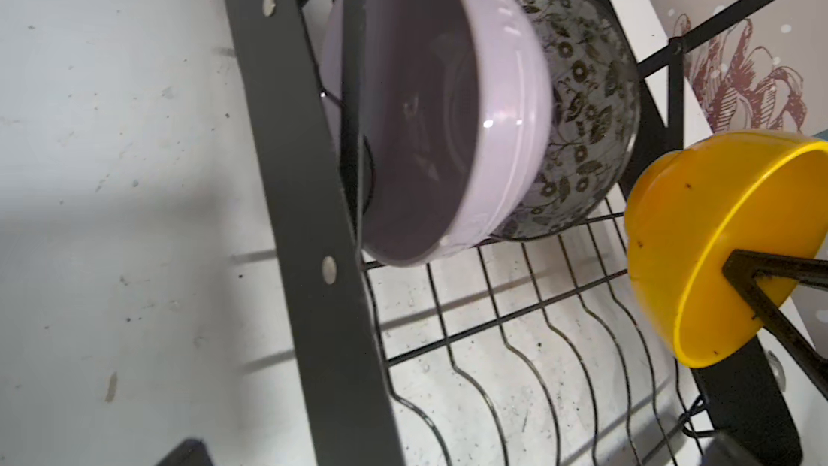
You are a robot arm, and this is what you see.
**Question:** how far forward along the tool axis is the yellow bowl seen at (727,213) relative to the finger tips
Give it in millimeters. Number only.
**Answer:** 110

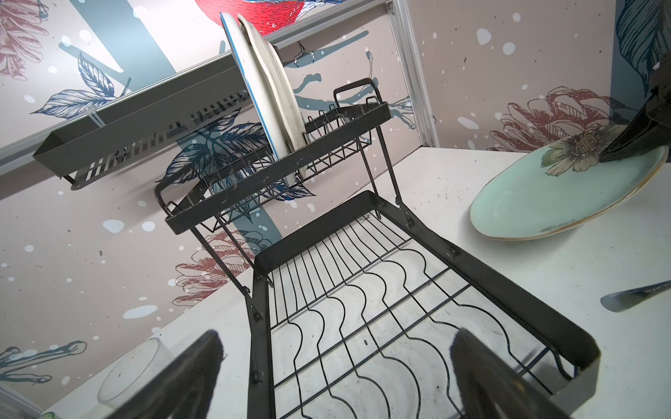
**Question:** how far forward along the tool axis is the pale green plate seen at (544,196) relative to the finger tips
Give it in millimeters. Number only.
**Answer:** 235

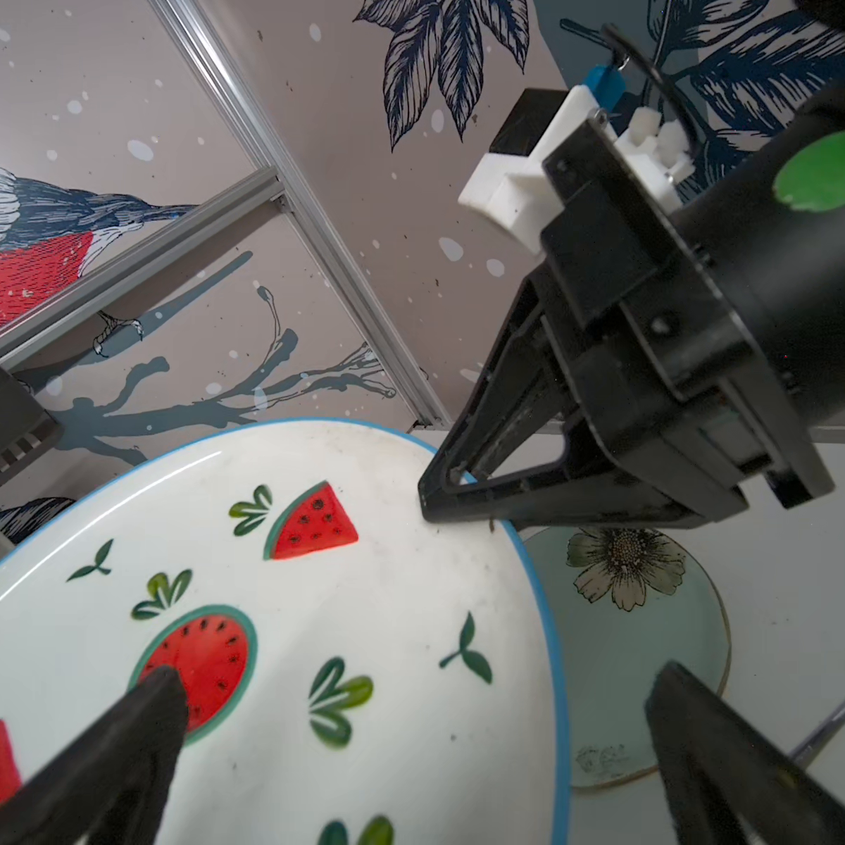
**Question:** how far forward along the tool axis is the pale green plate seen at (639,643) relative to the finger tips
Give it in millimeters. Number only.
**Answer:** 171

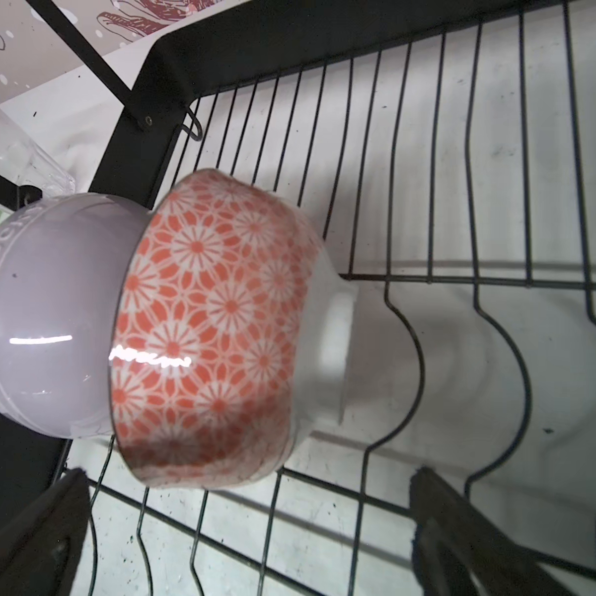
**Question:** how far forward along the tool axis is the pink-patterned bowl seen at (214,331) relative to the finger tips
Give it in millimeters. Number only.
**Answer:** 13

